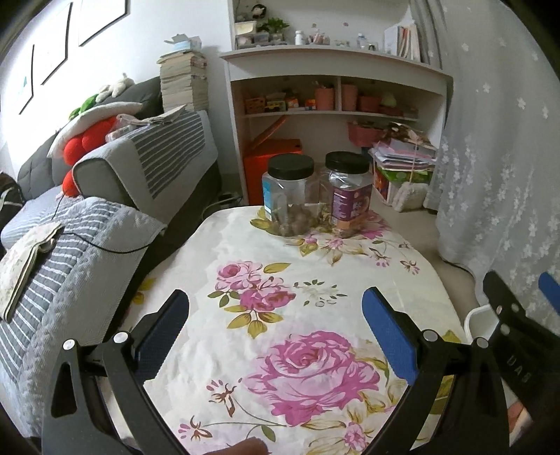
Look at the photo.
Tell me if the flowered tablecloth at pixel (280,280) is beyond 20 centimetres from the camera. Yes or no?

Yes

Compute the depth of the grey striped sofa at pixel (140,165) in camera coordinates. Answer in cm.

52.2 centimetres

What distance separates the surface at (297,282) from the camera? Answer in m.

0.381 metres

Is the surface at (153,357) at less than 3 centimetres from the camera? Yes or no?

No

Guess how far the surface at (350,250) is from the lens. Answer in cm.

42.9 centimetres

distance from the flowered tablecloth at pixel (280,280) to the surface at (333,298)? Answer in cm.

10.2 centimetres

